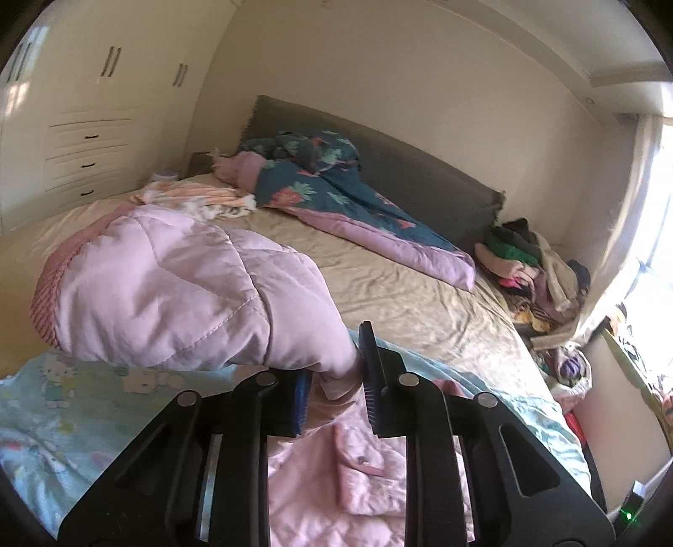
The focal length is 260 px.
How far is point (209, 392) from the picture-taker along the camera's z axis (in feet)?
1.043

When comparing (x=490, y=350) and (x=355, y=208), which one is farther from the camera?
(x=355, y=208)

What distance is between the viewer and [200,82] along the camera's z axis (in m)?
1.735

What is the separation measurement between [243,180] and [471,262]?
130.6cm

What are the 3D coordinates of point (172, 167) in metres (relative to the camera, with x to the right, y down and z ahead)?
(-1.608, -0.994, 2.045)

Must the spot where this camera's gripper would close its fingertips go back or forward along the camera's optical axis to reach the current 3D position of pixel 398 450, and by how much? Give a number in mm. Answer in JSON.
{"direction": "forward", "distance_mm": 185}

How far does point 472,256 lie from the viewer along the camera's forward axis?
1.864 m

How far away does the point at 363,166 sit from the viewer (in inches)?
69.73

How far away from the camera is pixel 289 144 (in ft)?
4.348

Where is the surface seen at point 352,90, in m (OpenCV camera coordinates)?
(0.133, -1.454, 1.758)

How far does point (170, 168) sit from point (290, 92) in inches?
52.98

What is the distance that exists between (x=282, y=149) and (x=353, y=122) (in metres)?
0.800

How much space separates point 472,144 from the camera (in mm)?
1799

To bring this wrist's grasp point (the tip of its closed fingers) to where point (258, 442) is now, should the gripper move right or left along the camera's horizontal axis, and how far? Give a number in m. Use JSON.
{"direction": "left", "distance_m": 0.018}

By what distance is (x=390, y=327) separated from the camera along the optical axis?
711 millimetres

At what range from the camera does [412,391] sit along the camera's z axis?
2.63 inches

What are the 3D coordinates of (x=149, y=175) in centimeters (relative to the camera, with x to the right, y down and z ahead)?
(-165.9, -82.5, 175.4)

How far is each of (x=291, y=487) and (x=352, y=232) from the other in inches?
40.71

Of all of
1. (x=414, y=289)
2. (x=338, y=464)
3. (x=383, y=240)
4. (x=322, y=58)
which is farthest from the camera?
(x=322, y=58)

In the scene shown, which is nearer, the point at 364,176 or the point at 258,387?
the point at 258,387

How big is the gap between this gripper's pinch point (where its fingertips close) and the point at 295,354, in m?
0.055

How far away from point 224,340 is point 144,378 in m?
0.371

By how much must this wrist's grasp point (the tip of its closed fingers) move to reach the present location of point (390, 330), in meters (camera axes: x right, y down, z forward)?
(0.153, 0.139, 0.573)

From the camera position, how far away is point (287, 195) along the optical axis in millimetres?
1162

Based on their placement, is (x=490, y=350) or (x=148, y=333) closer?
(x=148, y=333)

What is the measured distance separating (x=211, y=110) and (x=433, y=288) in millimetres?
2388

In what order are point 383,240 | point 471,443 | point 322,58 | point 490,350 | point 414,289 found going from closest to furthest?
point 471,443 → point 490,350 → point 414,289 → point 383,240 → point 322,58
